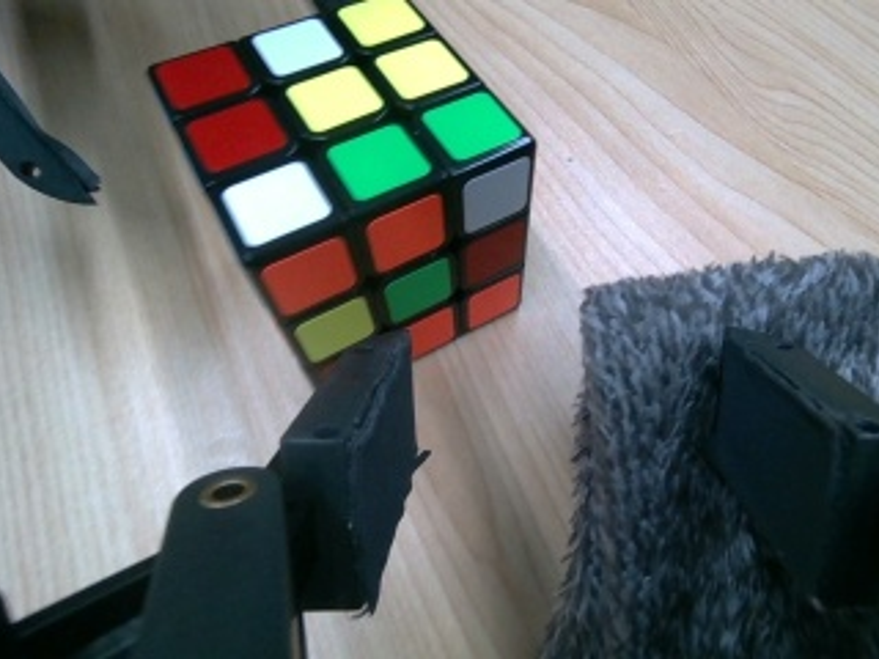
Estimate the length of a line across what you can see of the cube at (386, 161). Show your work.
Real size ≈ 5.6 cm
Endpoints: (229, 240), (502, 104)
Size in pixels = √((502 - 229)² + (240 - 104)²) = 305 px
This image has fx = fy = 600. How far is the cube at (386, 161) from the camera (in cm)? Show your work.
Depth = focal length × real size / size in pixels = 600 × 5.6 / 305 = 11.0 cm
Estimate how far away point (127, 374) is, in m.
0.144
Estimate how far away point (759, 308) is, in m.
0.110
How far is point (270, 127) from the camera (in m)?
0.105
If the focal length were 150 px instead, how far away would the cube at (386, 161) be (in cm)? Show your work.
Depth = focal length × real size / size in pixels = 150 × 5.6 / 305 = 2.8 cm
